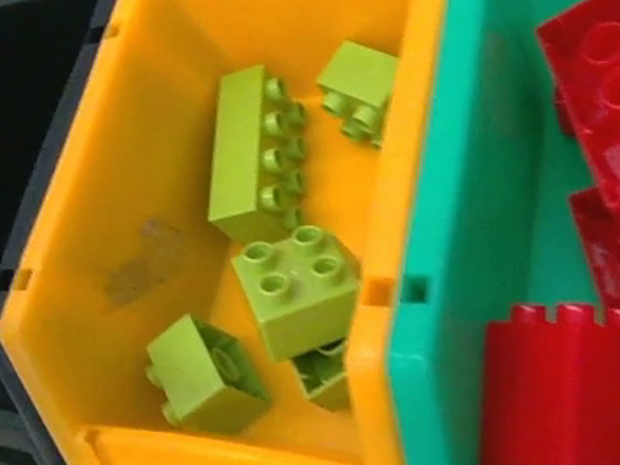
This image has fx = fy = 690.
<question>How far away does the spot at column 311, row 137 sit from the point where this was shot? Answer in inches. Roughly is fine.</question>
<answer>About 11 in.</answer>
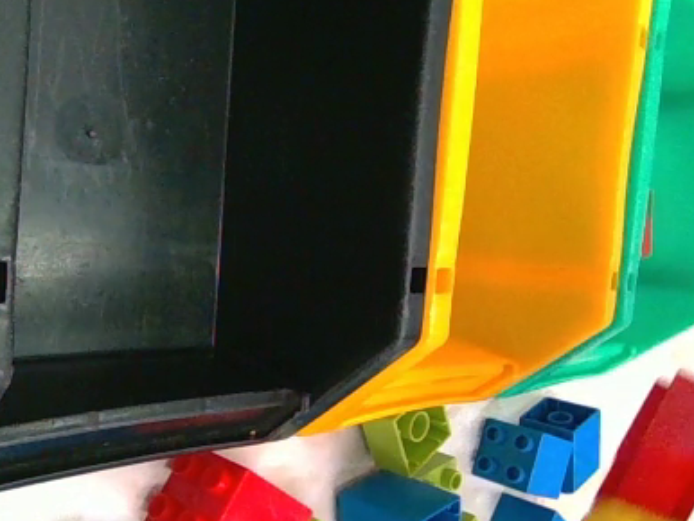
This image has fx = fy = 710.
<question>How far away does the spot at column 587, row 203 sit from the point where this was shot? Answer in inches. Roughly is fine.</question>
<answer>About 11 in.</answer>
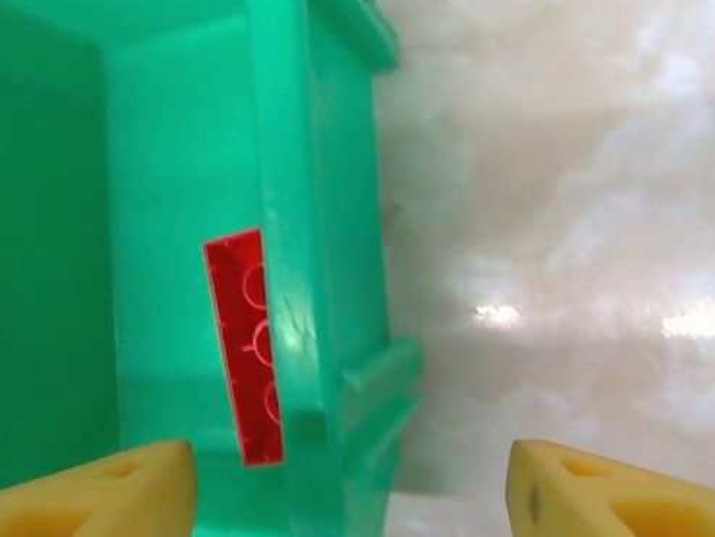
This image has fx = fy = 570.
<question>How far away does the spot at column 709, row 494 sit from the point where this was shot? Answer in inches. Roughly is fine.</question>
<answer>About 3 in.</answer>
